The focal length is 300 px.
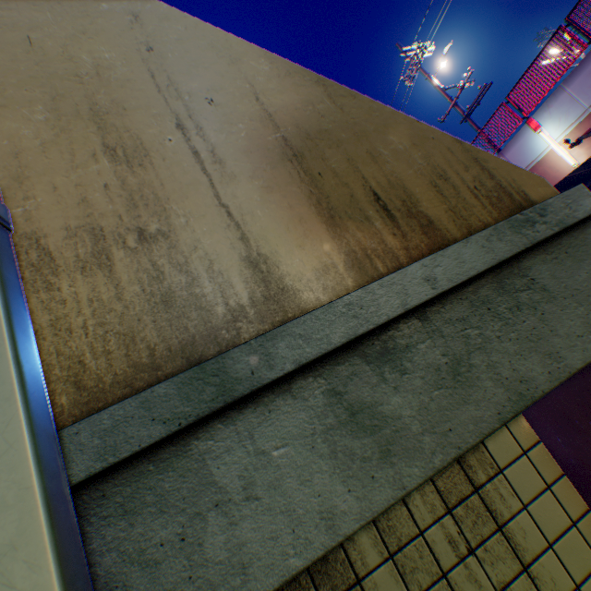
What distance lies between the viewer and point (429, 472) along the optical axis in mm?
1133

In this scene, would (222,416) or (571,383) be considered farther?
(571,383)

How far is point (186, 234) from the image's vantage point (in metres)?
1.46

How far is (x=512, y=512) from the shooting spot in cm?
114

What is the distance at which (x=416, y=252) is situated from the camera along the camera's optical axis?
1.55 meters

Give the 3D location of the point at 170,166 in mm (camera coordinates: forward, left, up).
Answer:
(1610, 682, 702)

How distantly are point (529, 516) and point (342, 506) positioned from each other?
747 mm

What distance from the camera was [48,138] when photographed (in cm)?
160

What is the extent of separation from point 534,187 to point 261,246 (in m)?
1.72

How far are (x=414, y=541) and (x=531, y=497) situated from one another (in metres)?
0.52

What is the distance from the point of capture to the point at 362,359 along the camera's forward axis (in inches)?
50.1

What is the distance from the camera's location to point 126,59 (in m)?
1.90

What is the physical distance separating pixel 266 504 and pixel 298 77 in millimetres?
2418

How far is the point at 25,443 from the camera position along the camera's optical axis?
2.83 ft

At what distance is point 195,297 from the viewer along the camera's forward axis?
1344 millimetres

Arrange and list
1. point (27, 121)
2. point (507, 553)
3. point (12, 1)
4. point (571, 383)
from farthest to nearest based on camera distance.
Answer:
point (12, 1) > point (571, 383) > point (27, 121) > point (507, 553)

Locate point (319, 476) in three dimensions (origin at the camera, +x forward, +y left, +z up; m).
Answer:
(1.09, -0.09, -0.67)

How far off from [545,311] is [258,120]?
189 centimetres

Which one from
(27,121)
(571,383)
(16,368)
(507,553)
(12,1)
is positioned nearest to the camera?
(16,368)

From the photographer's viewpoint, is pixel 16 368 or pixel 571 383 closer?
pixel 16 368

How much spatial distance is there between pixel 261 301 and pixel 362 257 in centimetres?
56

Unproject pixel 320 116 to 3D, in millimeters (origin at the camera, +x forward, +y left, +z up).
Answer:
(1875, -161, 1134)
